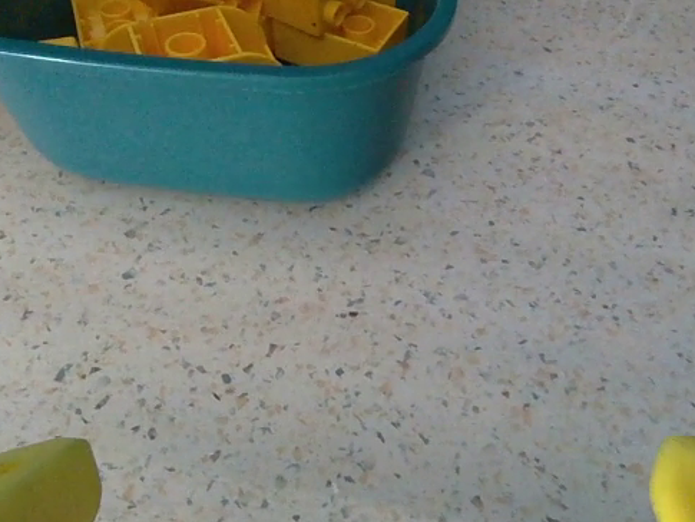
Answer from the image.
I'd like the distance from the camera to the spot at [32, 224]. A rough figure will do.
=> 20 centimeters
how far away is the spot at [32, 224] from the spot at [68, 85]
A rough figure will do.
=> 6 centimeters
Is it the spot at [30, 102] or the spot at [649, 243] that's farther from the camera?
=> the spot at [649, 243]
What's the distance from my viewpoint to the spot at [194, 307]? A rough figure will do.
=> 18 centimeters
Now determine: the spot at [98, 245] or the spot at [68, 85], which is farther from the camera?
=> the spot at [98, 245]
